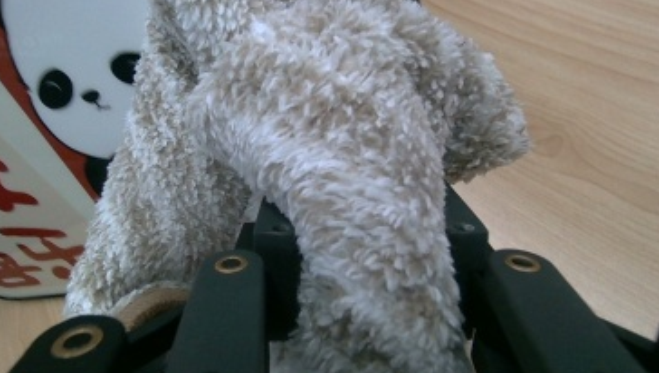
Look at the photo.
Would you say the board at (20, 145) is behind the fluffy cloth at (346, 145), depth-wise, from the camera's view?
Yes.

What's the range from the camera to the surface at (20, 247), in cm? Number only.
21.7

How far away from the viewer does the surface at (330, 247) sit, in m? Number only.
0.072

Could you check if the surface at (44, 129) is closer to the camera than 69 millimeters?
No.

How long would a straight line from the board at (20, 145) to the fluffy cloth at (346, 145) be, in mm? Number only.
163

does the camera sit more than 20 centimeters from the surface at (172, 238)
No.

